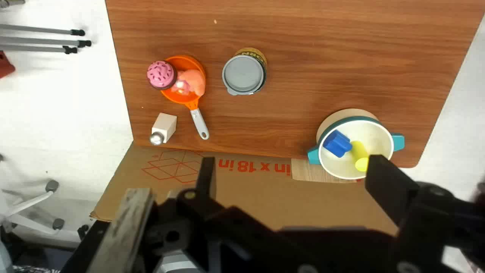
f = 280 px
the yellow cylinder at (359,154) camera distance: 52 centimeters
camera depth of the blue block at (336,143): 50 centimeters
the pink ball at (160,74) physical width: 5 centimeters
the grey lid at (243,74) width estimate: 7 centimeters
farther of the grey lid at (243,74) and the white bottle at (167,124): The white bottle
